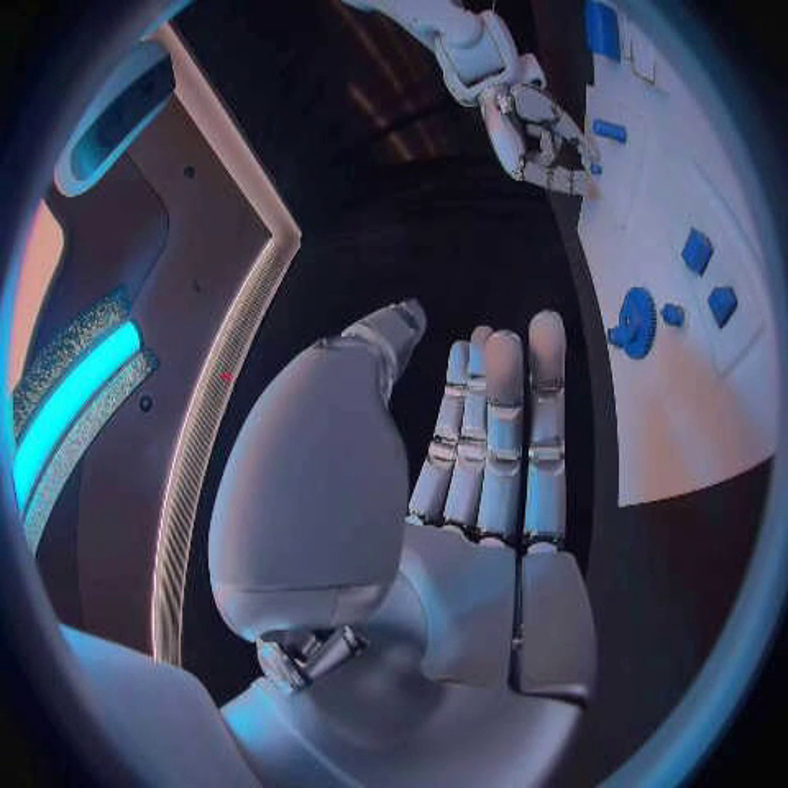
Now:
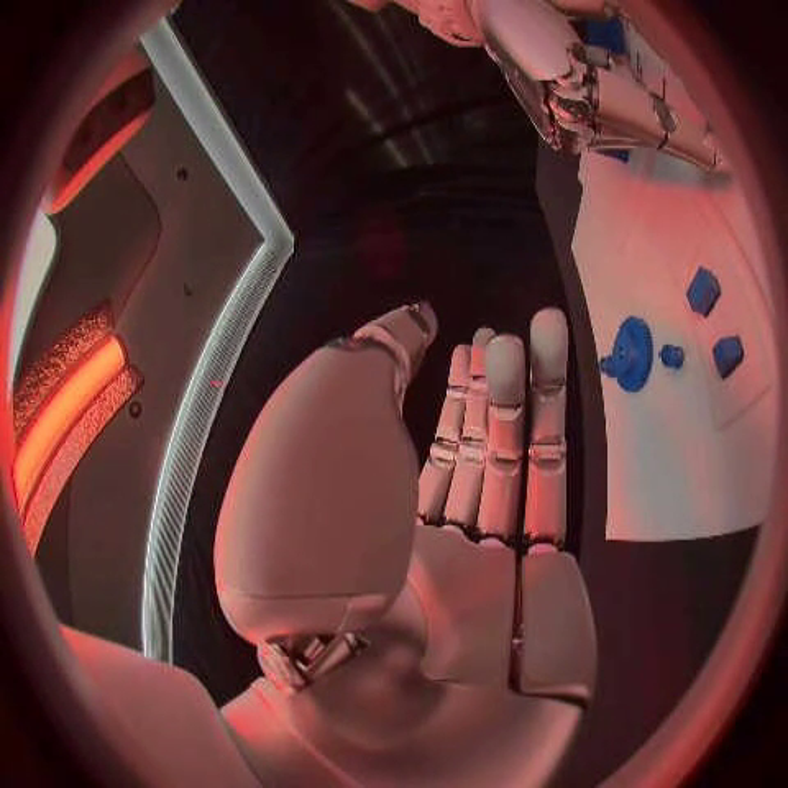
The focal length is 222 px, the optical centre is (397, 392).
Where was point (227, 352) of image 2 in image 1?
[236, 346]
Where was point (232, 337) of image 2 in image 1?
[241, 331]
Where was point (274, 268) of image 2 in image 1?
[282, 263]
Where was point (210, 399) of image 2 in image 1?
[222, 389]
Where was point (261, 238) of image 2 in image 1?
[269, 234]
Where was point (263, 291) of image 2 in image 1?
[271, 286]
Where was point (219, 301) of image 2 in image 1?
[227, 296]
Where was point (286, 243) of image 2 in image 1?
[293, 238]
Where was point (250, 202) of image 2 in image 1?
[257, 199]
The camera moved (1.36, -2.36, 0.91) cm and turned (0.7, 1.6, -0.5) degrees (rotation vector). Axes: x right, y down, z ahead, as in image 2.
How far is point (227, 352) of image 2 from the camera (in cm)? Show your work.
In image 1: (236, 346)
Lens distortion: too large to triangulate
Depth ≈ 112.4 cm
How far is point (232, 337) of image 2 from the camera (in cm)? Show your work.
In image 1: (241, 331)
Lens distortion: too large to triangulate
Depth ≈ 114.2 cm
